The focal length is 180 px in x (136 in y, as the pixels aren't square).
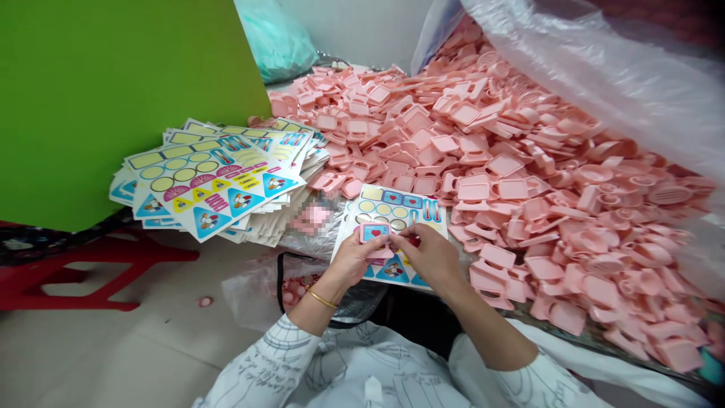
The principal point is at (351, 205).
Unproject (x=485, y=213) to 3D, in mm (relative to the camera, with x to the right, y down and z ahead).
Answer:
(289, 22, 390)

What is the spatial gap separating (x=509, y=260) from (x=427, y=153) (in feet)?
1.126

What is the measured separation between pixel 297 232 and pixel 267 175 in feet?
0.526

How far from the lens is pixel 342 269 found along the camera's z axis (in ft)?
0.879

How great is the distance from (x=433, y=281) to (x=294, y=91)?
2.854ft

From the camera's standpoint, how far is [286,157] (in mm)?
359

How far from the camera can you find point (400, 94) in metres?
0.490

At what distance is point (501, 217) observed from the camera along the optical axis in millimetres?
381

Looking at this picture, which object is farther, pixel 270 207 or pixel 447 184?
pixel 447 184

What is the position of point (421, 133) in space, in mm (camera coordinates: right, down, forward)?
(165, -232, 430)

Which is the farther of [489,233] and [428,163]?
[428,163]

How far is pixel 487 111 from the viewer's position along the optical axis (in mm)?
385

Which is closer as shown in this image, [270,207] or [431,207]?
[270,207]

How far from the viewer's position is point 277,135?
1.413 feet

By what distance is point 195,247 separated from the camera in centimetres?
100.6

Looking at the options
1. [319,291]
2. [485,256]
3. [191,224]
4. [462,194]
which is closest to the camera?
[319,291]

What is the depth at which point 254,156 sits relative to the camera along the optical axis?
0.353 m

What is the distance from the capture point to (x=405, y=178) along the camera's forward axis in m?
0.457

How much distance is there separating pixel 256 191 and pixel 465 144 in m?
0.457

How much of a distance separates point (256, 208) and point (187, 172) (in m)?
0.161

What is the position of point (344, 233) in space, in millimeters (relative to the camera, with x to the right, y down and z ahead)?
(-17, 76, 378)

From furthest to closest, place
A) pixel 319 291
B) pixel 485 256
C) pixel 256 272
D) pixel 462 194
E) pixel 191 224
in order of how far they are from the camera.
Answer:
pixel 256 272
pixel 462 194
pixel 485 256
pixel 191 224
pixel 319 291

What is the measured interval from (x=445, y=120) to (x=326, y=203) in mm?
396
